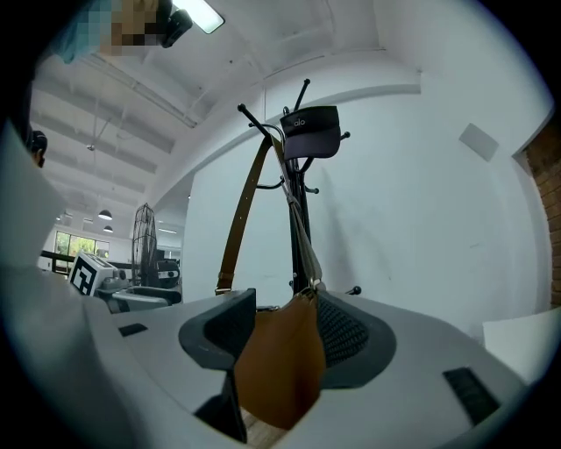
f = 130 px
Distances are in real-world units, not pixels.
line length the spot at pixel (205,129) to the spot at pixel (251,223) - 174.2 centimetres.
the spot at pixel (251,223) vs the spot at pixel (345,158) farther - The spot at pixel (251,223).
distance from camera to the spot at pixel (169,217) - 243.0 centimetres.
